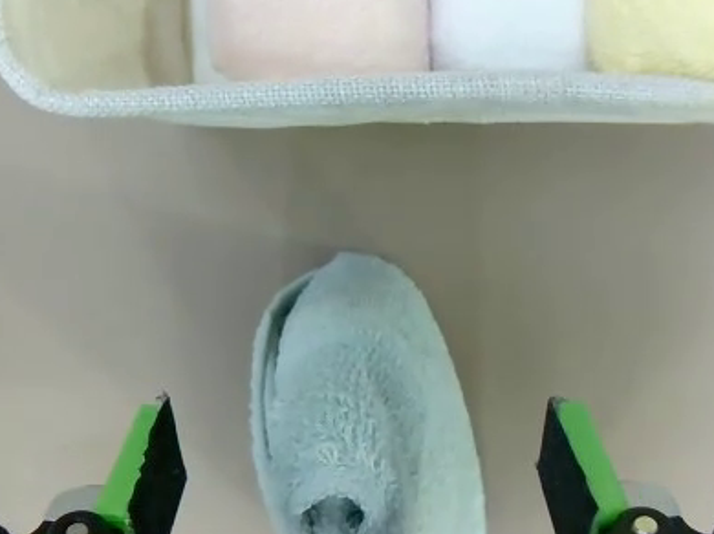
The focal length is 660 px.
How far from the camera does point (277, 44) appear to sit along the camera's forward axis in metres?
0.205

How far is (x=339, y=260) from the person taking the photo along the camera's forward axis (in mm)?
290

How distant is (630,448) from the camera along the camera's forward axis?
0.312 m

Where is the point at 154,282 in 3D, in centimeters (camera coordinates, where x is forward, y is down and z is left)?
(31.5, 0.8, 9.9)

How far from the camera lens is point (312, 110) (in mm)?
162

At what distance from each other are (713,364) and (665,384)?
0.027 meters

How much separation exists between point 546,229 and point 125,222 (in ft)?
0.653

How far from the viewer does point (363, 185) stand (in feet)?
0.970

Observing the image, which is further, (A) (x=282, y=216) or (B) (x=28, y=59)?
(A) (x=282, y=216)

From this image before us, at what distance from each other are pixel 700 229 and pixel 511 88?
19.2 cm

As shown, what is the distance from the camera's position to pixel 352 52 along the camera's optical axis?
8.06 inches

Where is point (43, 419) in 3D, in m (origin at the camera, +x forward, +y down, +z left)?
(0.341, 0.088, 0.176)

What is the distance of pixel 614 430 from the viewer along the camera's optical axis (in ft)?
1.020

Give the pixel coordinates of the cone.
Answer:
[367, 432]

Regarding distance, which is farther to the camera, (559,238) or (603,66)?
(559,238)

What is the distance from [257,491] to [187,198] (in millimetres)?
157

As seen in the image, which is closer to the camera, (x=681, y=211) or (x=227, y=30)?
(x=227, y=30)

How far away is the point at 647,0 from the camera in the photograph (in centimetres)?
15.2
